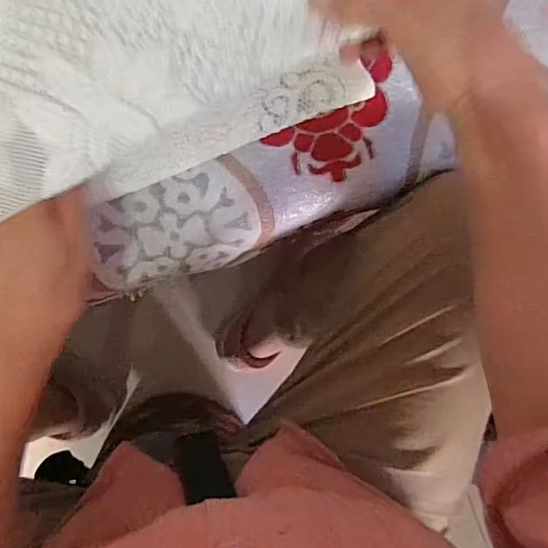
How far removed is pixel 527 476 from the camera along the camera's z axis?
308 mm

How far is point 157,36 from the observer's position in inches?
11.87

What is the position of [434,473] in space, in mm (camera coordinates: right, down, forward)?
(119, 152, 455)

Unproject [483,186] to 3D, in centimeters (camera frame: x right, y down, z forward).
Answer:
(12.0, -5.4, 33.1)

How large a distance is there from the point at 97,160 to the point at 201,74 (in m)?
0.084

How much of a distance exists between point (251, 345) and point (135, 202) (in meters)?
0.413

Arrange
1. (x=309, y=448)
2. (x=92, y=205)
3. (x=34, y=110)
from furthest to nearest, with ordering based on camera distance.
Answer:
(x=309, y=448) > (x=92, y=205) > (x=34, y=110)

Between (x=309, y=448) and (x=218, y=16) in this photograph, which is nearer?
(x=218, y=16)

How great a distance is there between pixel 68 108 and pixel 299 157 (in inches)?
7.64

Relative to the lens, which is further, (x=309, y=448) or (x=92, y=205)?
(x=309, y=448)

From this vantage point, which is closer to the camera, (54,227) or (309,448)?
(54,227)

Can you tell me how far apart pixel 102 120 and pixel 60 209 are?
0.066m

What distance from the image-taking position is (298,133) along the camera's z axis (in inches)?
16.66

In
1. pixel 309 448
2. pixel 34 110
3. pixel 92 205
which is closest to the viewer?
pixel 34 110

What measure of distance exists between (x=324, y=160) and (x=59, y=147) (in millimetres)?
218

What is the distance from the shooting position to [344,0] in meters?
0.317

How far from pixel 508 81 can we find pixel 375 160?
15.5cm

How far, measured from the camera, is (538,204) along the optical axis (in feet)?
1.045

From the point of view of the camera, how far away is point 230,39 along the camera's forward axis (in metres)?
0.314

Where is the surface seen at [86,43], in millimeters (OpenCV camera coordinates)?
(-113, -139, 289)

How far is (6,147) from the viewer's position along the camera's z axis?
1.008 feet

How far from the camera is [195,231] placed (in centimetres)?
41.9

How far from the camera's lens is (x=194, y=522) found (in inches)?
11.26
